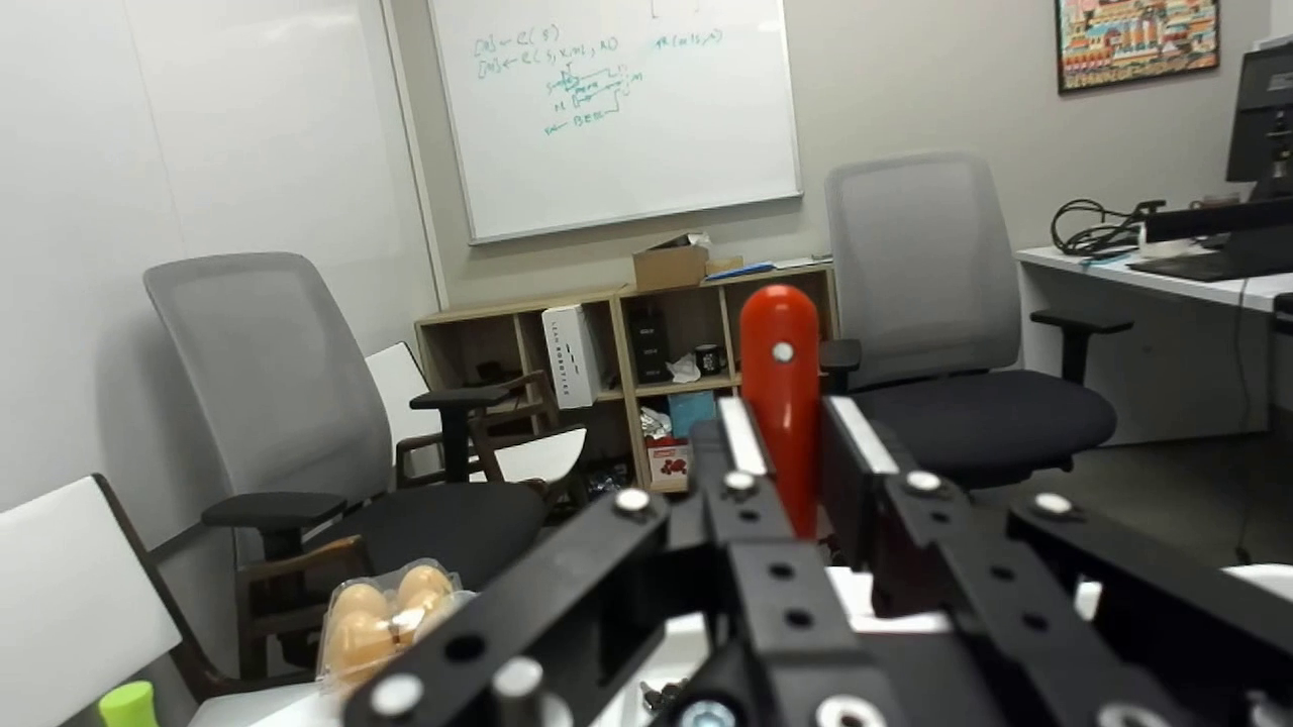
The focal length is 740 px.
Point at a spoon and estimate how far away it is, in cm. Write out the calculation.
Pixel: (780, 324)
Edges: (752, 412), (819, 411)
Size in the image = √((819 − 752)² + (412 − 411)²) = 67 px
True size ≈ 1.5 cm
Depth = focal length × true size ÷ size in the image = 740 × 1.5 ÷ 67 = 16.6 cm
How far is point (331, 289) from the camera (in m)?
2.23
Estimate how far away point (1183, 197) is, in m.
2.69
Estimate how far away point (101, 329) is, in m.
1.38
